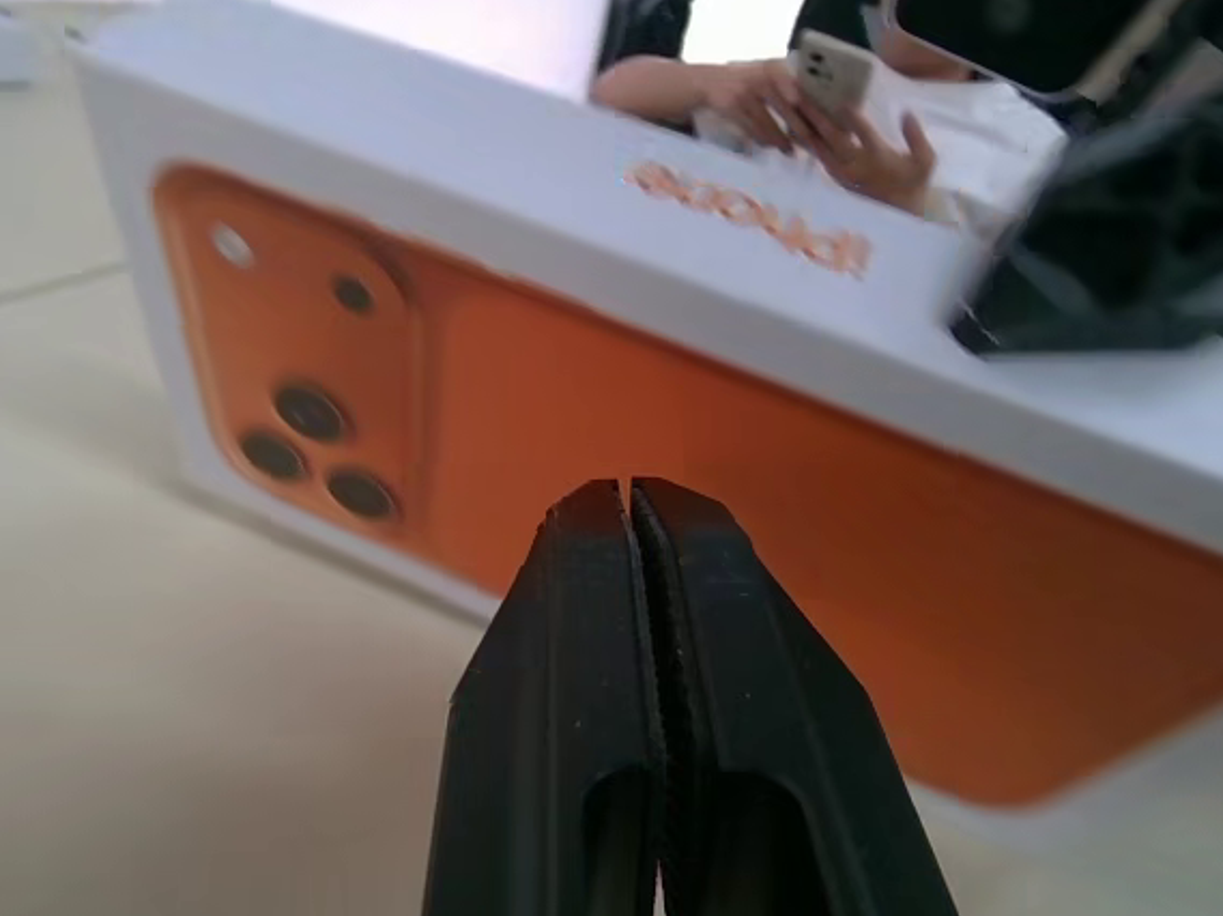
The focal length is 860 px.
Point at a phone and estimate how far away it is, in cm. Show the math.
Position in the image: (835, 72)
Edge pixels: (798, 63), (867, 89)
Span in the image = √((867 − 798)² + (89 − 63)²) = 74 px
Physical span ≈ 6.7 cm
Depth = focal length × physical span / span in the image = 860 × 6.7 / 74 = 77.9 cm
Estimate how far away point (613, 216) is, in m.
0.106
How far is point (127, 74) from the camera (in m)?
0.113
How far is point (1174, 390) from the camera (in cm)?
9.7
